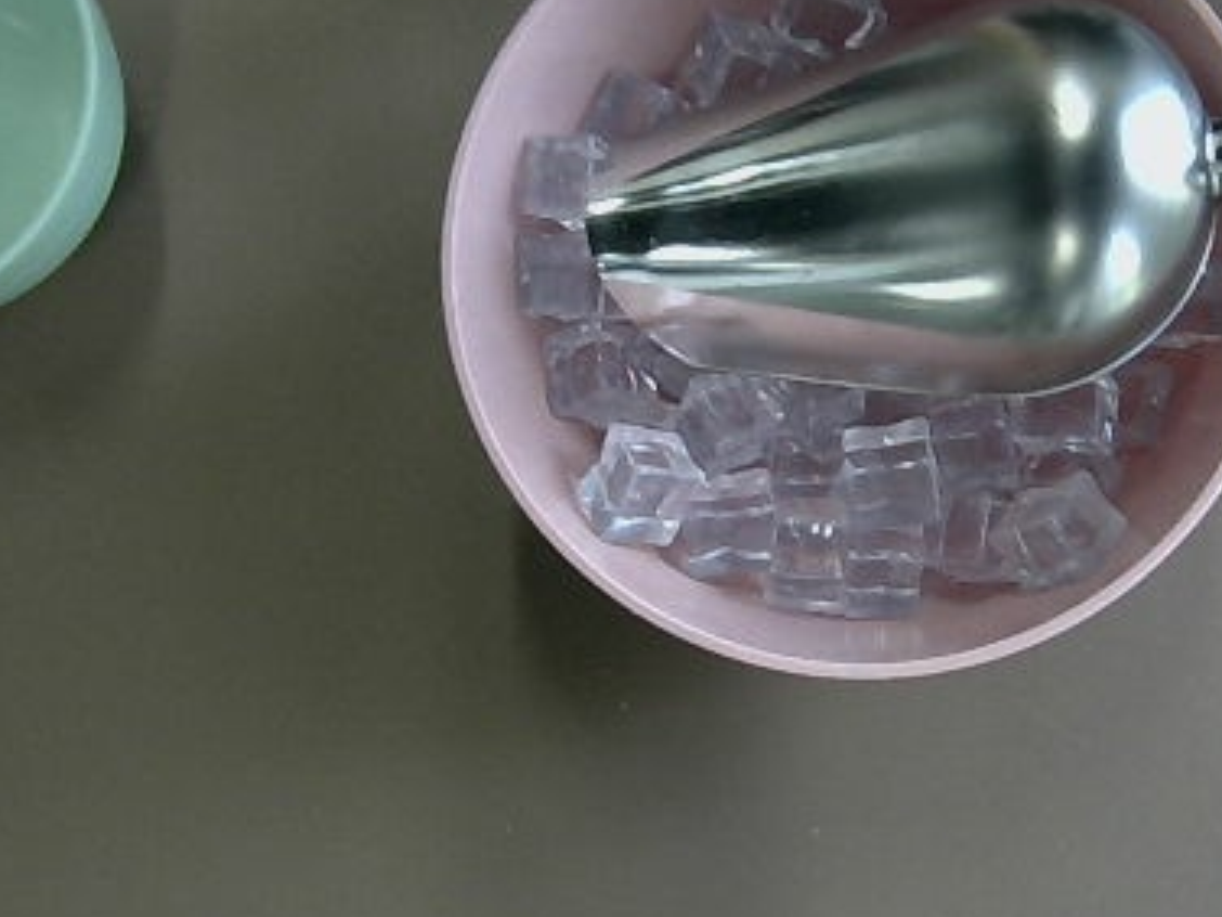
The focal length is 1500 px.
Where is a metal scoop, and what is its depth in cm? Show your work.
Position in the image: (970, 212)
Edges: (1086, 5), (1185, 301)
Size in the image = √((1185 - 1086)² + (301 - 5)²) = 312 px
Actual size ≈ 6.9 cm
Distance from the camera = focal length × actual size / size in the image = 1500 × 6.9 / 312 = 33.2 cm
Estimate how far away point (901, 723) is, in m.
0.433
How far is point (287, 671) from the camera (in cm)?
44.5
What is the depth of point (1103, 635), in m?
0.432
